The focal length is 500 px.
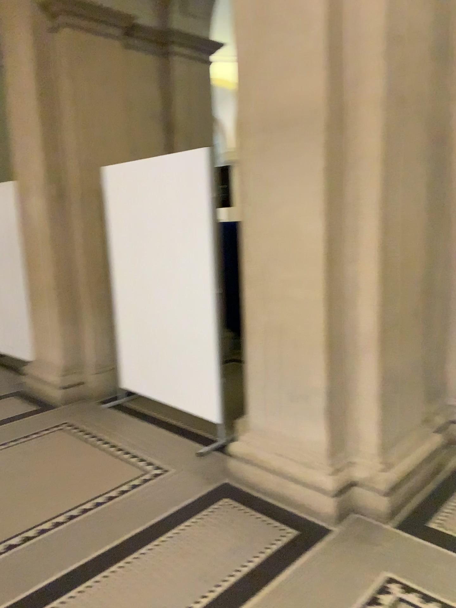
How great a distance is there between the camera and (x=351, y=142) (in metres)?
2.38

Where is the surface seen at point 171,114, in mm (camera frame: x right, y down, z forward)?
(-549, -1783, 4781)

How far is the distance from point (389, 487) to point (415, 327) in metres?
0.91

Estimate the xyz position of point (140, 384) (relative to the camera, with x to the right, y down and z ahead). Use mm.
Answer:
(-707, 657, 4016)

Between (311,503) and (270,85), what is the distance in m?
2.06

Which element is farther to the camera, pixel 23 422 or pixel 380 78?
pixel 23 422

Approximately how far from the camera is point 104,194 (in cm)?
398

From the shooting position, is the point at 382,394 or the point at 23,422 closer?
the point at 382,394

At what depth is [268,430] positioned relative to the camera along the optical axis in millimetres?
2773

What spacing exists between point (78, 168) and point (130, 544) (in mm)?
2941

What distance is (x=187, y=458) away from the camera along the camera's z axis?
320 cm

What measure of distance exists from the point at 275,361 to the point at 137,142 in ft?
9.18

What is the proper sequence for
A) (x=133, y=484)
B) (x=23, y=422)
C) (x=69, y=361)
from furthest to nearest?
(x=69, y=361) > (x=23, y=422) > (x=133, y=484)

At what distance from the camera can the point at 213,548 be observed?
7.59ft

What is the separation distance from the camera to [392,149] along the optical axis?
2432mm

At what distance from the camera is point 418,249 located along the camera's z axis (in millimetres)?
2842

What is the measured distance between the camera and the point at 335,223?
8.09ft

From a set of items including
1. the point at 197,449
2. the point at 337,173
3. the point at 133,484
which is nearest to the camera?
the point at 337,173

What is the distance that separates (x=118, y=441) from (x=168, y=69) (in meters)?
3.39

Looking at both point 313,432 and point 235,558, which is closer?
point 235,558

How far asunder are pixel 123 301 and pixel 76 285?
1.74 ft

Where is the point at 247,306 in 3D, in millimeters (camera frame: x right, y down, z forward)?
(98, 23, 2752)

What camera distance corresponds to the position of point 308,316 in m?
2.47
